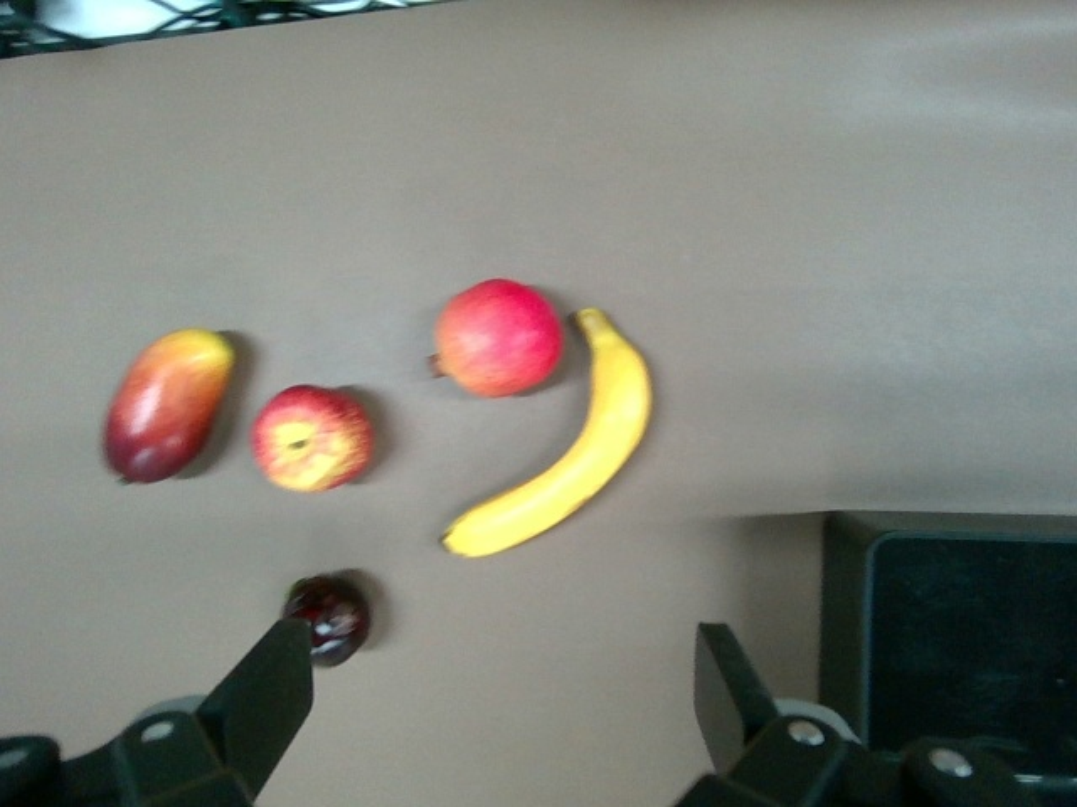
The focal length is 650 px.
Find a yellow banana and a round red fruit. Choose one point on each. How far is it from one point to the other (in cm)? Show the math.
Yellow banana: at (578, 449), depth ≈ 42.6 cm
Round red fruit: at (500, 337), depth ≈ 39.1 cm
Offset in the image plane ≈ 8.5 cm
Depth offset = 42.6 - 39.1 = 3.5 cm
Total distance = √(offset in the image plane² + depth offset²) = √(8.5² + 3.5²) = 9.2 cm
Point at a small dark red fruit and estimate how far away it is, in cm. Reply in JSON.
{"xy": [323, 616], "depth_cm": 43.3}
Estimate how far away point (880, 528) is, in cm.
35.8
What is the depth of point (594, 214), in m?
0.448
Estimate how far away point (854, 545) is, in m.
0.368
